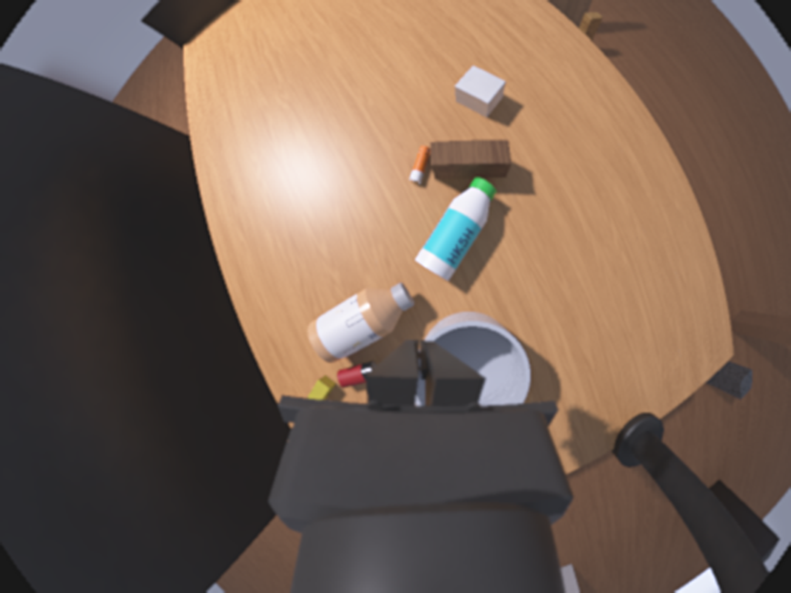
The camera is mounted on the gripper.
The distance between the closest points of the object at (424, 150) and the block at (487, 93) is 0.09 metres.
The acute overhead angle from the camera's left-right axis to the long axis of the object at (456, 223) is 57°.
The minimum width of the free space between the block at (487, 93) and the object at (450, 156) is 0.06 metres.
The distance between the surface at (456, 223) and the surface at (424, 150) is 0.11 metres.
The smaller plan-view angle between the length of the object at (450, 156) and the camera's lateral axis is 1°.
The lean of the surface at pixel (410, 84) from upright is 90°.
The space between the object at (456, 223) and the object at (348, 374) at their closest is 0.14 metres.
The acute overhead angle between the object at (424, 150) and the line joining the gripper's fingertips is 75°.
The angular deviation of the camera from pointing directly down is 13°.
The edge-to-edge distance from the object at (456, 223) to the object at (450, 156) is 0.01 metres.
